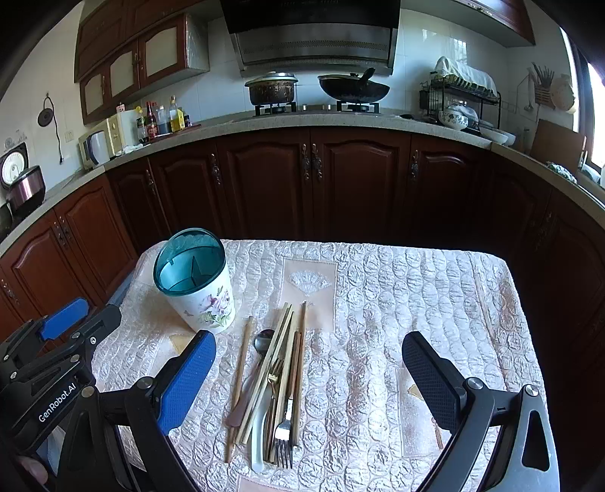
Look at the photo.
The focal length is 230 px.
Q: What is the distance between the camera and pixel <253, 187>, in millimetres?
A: about 944 mm
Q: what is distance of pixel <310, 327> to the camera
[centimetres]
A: about 36 cm
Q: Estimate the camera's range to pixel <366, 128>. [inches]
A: about 29 in
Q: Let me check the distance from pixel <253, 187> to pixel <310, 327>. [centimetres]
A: about 77 cm
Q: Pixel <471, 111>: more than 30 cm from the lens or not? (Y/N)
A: Y
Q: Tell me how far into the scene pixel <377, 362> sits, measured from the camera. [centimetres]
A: about 30 cm
